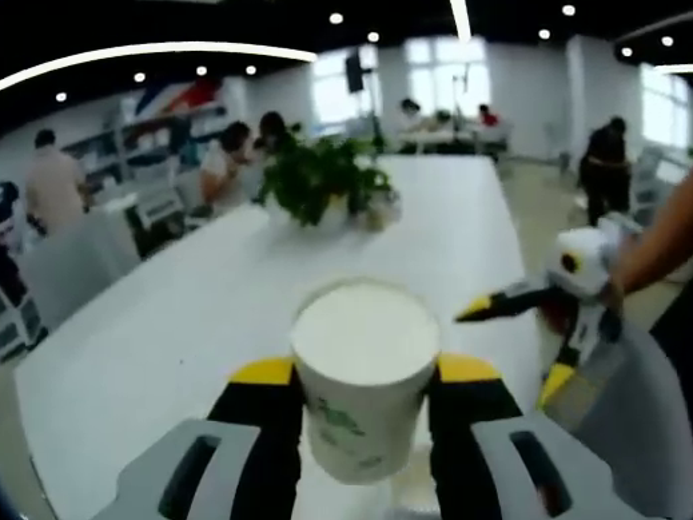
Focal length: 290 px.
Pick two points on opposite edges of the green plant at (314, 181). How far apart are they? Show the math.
True span ≈ 39.0 cm
Opposite edges: (263, 184), (388, 178)
Span in the image = √((388 - 263)² + (184 - 178)²) = 125 px
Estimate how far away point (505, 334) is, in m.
0.429
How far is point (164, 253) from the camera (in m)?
0.922
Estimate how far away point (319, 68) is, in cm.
522.7
